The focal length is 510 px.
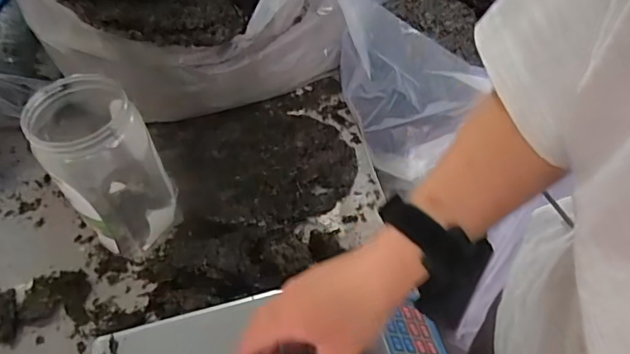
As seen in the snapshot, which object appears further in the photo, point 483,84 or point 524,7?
point 483,84

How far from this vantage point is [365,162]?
2.587 feet

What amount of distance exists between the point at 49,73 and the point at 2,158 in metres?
0.165

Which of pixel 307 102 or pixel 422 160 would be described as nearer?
pixel 422 160

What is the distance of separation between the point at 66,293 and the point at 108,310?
0.061 metres

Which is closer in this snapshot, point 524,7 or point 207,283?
point 524,7

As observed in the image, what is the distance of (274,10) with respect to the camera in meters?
0.750

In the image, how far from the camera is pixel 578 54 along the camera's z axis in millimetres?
304

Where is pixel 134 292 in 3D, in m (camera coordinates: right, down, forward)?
(-0.235, 0.150, 0.657)

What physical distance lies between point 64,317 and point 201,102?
0.366 meters

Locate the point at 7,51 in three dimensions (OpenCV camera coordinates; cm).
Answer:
(-50.0, -20.3, 84.1)

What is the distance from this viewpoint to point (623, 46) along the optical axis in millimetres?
249

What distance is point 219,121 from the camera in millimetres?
845

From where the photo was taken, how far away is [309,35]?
83.9 cm

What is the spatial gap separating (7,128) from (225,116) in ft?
1.159

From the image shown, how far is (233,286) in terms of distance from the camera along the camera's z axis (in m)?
0.602

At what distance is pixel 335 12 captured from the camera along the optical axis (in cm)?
86.0

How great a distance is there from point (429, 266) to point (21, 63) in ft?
2.617

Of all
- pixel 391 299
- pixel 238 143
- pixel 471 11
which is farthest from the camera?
pixel 471 11

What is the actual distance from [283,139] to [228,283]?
28.8 centimetres

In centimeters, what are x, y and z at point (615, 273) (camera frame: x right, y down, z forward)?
(15.2, 4.9, 25.2)

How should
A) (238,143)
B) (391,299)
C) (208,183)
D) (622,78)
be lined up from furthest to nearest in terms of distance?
1. (238,143)
2. (208,183)
3. (391,299)
4. (622,78)

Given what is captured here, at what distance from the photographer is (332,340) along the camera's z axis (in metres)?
0.334
